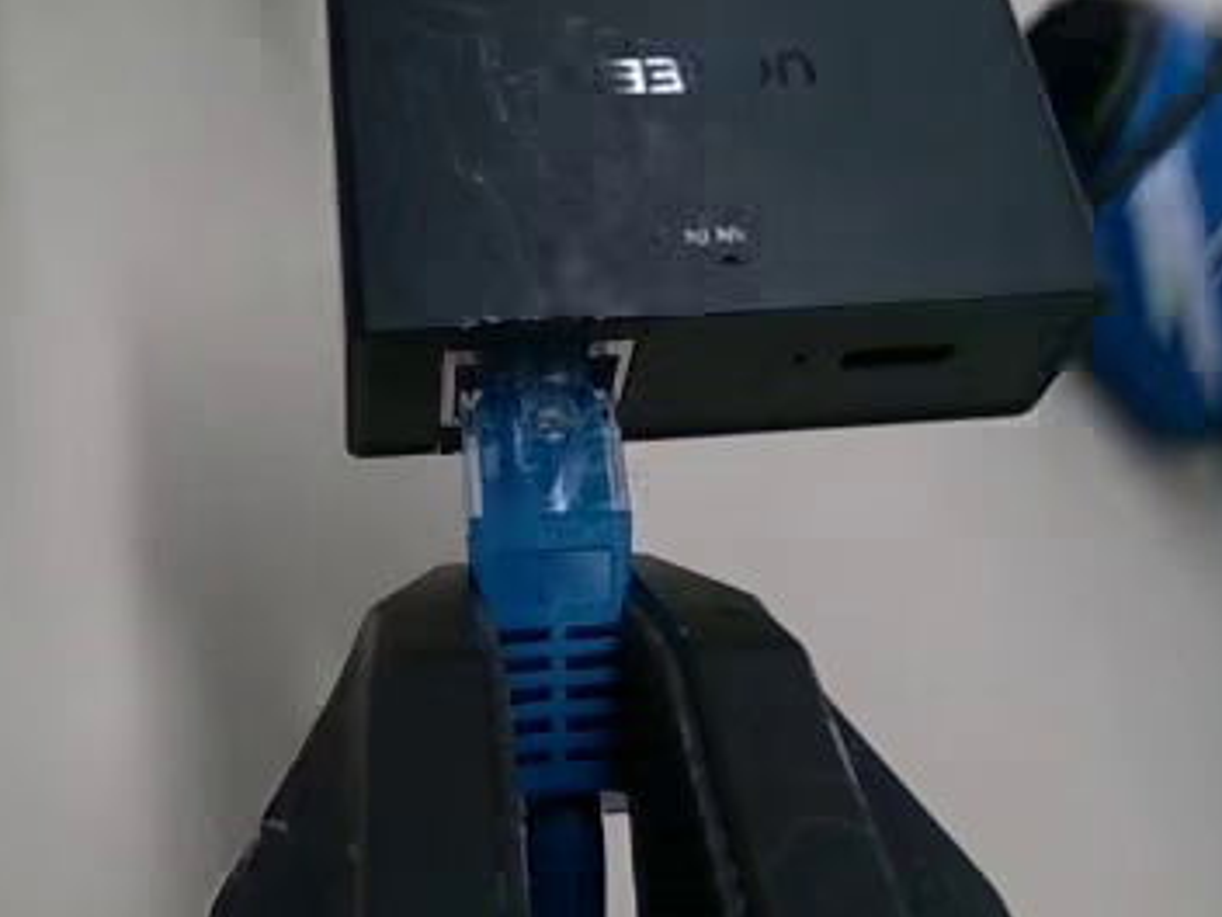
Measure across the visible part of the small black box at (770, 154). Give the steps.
Actual span ≈ 5.4 cm
Endpoints: (338, 177), (1056, 139)
Span in the image = √((1056 − 338)² + (177 − 139)²) = 719 px
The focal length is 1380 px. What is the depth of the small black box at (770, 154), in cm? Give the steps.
Distance = focal length × actual span ÷ span in the image = 1380 × 5.4 ÷ 719 = 10.4 cm
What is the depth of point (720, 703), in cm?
7.4
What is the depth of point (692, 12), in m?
0.105
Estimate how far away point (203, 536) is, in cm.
16.2
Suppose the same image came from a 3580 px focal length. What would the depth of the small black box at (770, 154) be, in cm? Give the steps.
Distance = focal length × actual span ÷ span in the image = 3580 × 5.4 ÷ 719 = 26.9 cm
